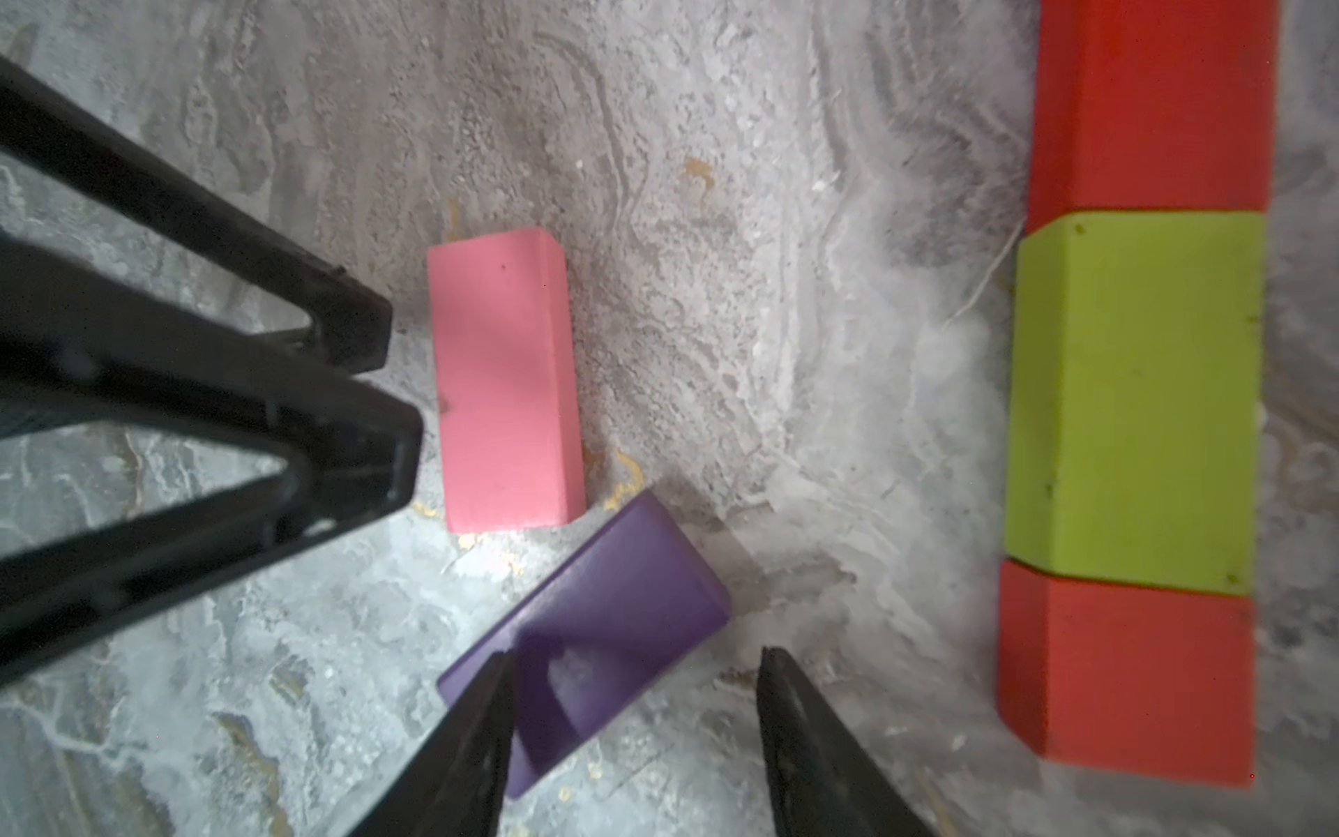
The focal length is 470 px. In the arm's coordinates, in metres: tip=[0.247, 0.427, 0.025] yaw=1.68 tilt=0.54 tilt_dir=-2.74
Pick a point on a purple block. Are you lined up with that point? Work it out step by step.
Purple block: pixel (630, 605)
Where the gripper would land: (646, 680)
Offset right in the picture ≈ -0.002 m
Offset up in the picture ≈ 0.015 m
Picture right, in the arm's axes = (cos(yaw), sin(yaw)) = (cos(1.68), sin(1.68)) = (-0.109, 0.994)
Picture up, in the arm's axes = (-sin(yaw), cos(yaw)) = (-0.994, -0.109)
Move = offset right × picture right + offset up × picture up = -0.002 × (-0.109, 0.994) + 0.015 × (-0.994, -0.109) = (-0.015, -0.004) m
Goal = tip + move = (0.247, 0.427) + (-0.015, -0.004) = (0.232, 0.423) m
Distance to move = √((-0.015)² + (-0.004)²) = 0.016 m
Lined up (within 0.02 m)? 0.016 < 0.02, so yes
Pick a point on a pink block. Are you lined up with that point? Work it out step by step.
Pink block: pixel (513, 480)
Where the gripper would land: (646, 680)
Offset right in the picture ≈ -0.027 m
Offset up in the picture ≈ 0.037 m
Picture right, in the arm's axes = (cos(yaw), sin(yaw)) = (cos(1.68), sin(1.68)) = (-0.109, 0.994)
Picture up, in the arm's axes = (-sin(yaw), cos(yaw)) = (-0.994, -0.109)
Move = offset right × picture right + offset up × picture up = -0.027 × (-0.109, 0.994) + 0.037 × (-0.994, -0.109) = (-0.034, -0.031) m
Goal = tip + move = (0.247, 0.427) + (-0.034, -0.031) = (0.213, 0.396) m
Distance to move = √((-0.034)² + (-0.031)²) = 0.046 m
Lined up (within 0.02 m)? 0.046 ≥ 0.02, so no
